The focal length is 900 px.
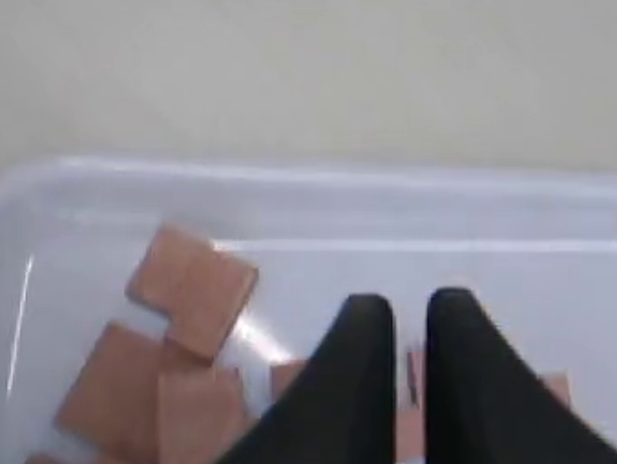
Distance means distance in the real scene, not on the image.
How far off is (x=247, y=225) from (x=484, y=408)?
13.8 centimetres

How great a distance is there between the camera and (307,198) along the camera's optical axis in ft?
0.719

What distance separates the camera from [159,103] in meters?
0.225

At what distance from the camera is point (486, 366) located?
9.4cm

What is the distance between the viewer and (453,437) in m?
0.089

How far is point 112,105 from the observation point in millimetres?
225

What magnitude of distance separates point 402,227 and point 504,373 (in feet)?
0.427

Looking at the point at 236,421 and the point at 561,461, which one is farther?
the point at 236,421

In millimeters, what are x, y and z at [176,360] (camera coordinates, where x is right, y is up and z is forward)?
(-30, -29, 212)

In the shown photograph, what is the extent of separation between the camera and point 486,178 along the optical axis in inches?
8.60

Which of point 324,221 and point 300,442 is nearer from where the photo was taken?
point 300,442

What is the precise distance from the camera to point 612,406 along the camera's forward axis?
0.217 metres

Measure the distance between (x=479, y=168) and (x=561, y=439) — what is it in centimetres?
15.3

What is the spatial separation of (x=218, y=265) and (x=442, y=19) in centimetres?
9.0

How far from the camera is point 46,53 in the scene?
227 mm

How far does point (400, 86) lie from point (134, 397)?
0.100m

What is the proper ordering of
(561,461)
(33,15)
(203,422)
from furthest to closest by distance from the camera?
(33,15), (203,422), (561,461)

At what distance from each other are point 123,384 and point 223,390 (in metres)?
0.022

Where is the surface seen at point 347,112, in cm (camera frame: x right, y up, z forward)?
(1.0, 3.1, 22.9)

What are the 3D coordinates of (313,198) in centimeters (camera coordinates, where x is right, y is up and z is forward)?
(0.1, 0.8, 21.9)

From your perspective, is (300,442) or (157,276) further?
(157,276)

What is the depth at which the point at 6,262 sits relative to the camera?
0.212 m

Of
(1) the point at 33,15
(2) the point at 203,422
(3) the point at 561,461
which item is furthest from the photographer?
(1) the point at 33,15
